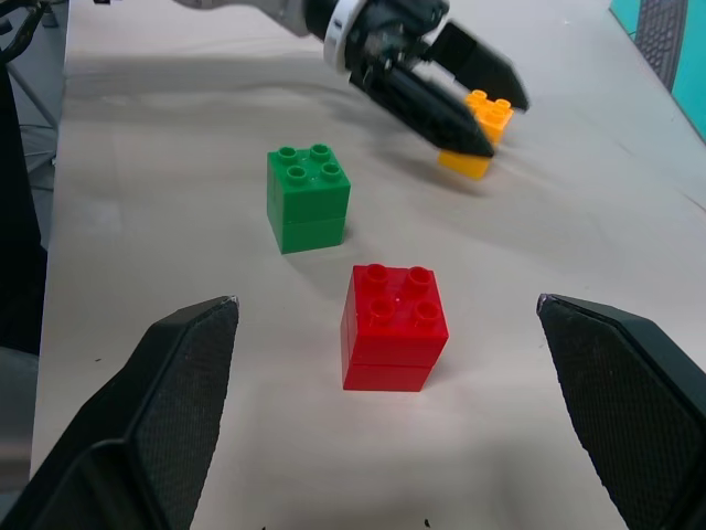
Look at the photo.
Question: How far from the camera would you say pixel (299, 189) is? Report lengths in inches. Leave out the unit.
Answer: 7.2

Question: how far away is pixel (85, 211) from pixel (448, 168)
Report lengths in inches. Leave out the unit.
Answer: 7.8

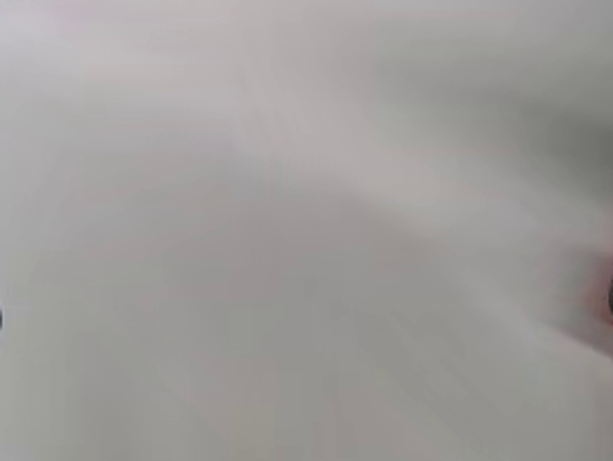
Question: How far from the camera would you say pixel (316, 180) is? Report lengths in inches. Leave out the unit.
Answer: 10.6

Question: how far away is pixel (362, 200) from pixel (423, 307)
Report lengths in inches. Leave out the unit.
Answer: 1.7

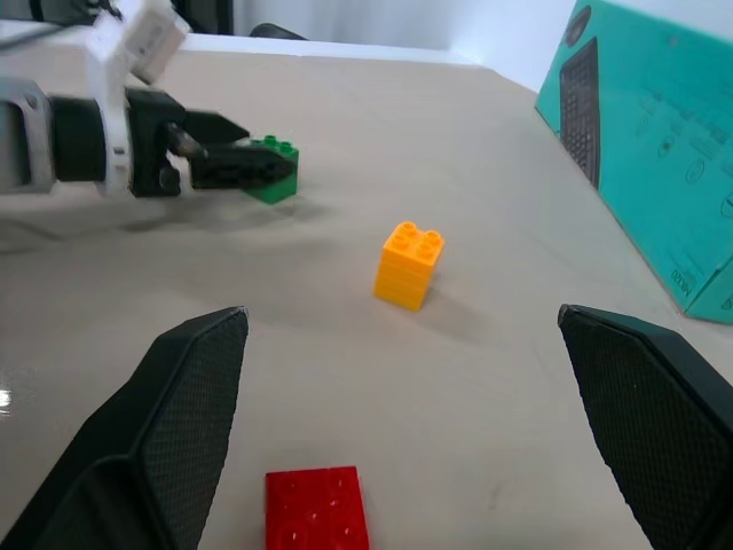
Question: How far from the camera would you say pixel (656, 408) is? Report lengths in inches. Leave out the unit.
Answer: 2.7

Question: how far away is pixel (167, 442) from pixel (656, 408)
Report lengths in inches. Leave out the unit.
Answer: 2.9

